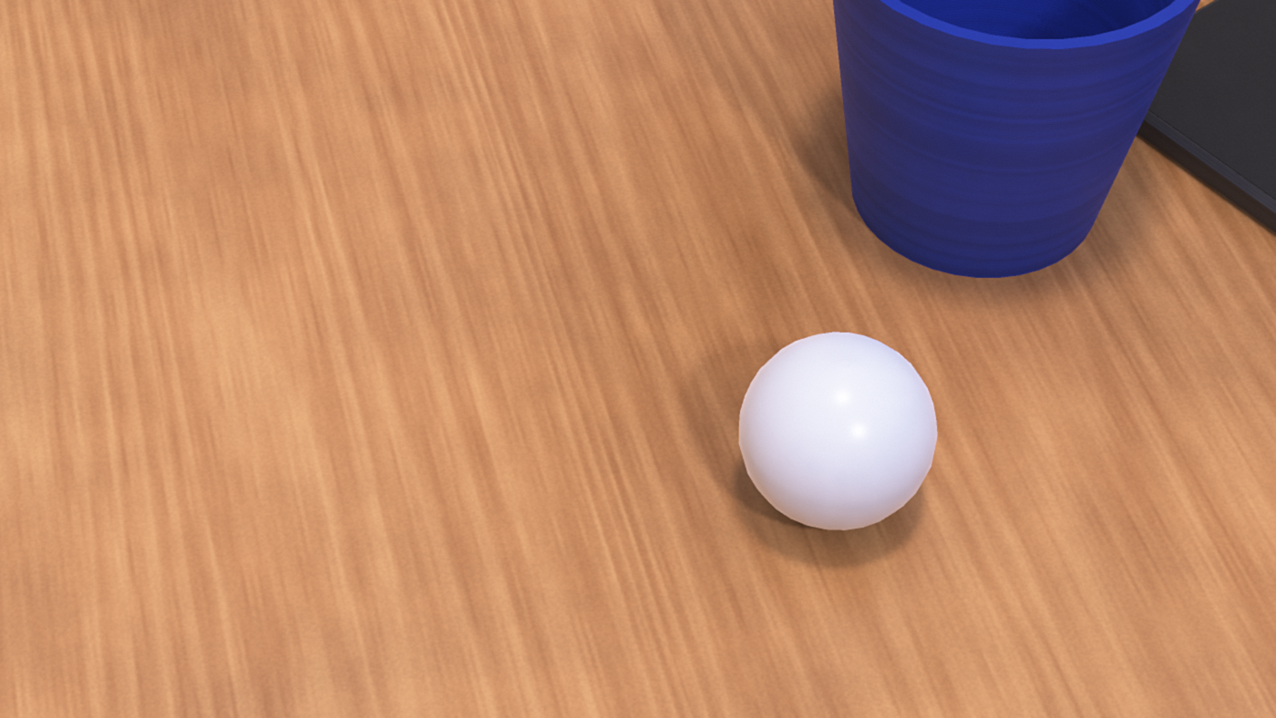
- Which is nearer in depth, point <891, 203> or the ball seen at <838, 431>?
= ball seen at <838, 431>
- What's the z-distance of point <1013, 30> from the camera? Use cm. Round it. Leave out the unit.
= 53
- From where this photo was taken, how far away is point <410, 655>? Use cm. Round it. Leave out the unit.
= 44
